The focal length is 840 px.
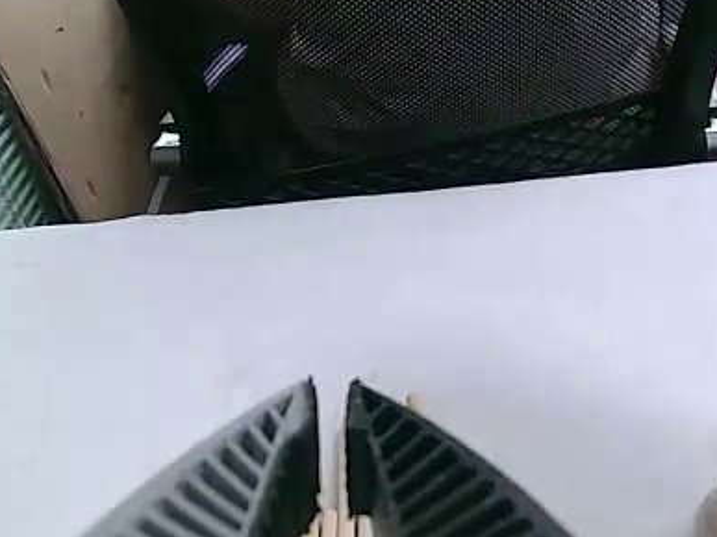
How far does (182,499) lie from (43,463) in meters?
0.232

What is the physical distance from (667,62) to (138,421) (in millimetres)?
460

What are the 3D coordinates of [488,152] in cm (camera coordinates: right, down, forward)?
(10.1, -9.0, 65.4)

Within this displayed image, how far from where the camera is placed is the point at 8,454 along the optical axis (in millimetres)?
312

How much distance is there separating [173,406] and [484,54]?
1.213ft

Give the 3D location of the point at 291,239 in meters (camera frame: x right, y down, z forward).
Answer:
(-0.031, -0.014, 0.396)

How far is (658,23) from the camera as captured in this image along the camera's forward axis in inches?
22.56

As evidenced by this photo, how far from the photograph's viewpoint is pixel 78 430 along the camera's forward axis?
317 mm

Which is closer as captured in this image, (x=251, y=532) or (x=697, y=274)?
(x=251, y=532)

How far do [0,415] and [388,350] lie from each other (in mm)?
152

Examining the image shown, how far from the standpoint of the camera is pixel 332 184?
2.194 ft

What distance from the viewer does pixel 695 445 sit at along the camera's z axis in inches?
11.51

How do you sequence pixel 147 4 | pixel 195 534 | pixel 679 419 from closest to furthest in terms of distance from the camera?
pixel 195 534 → pixel 679 419 → pixel 147 4

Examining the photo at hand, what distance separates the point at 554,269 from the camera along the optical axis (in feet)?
1.193

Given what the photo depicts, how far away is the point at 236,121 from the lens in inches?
24.81

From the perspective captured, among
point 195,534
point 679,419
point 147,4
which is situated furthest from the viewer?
point 147,4

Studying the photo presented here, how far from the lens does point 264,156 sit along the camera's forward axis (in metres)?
0.655

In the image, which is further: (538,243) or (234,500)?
(538,243)

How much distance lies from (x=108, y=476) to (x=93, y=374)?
5.3 centimetres

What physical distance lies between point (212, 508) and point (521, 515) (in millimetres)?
35

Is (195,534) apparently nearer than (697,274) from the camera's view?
Yes

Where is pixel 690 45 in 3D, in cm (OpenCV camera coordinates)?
(22.7, -15.3, 57.6)

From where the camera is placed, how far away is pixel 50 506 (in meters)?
0.292
